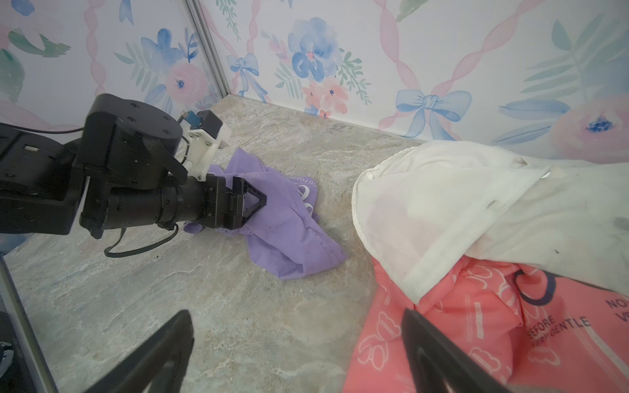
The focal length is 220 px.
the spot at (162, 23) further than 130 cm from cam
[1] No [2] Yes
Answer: [1] No
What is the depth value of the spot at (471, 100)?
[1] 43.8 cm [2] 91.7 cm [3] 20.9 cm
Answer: [1] 43.8 cm
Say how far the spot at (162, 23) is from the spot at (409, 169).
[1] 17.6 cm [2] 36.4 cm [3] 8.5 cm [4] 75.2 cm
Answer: [4] 75.2 cm
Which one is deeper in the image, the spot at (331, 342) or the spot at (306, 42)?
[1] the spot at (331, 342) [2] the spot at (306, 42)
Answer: [2] the spot at (306, 42)
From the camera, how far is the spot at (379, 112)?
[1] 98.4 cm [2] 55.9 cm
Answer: [2] 55.9 cm
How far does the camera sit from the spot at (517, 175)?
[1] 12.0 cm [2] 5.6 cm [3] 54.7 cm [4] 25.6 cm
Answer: [4] 25.6 cm
